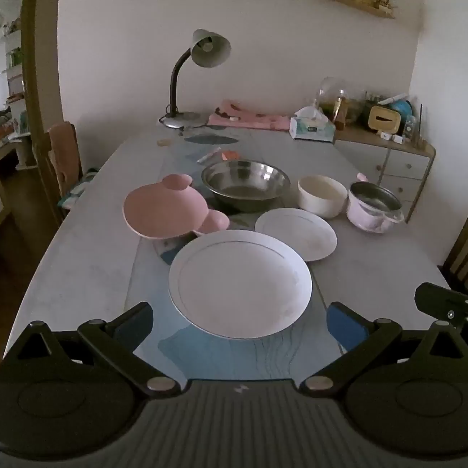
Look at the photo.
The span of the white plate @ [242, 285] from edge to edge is 20.3 cm.
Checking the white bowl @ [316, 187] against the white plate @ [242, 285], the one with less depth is the white plate.
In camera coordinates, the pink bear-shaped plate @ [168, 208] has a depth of 54.9 cm.
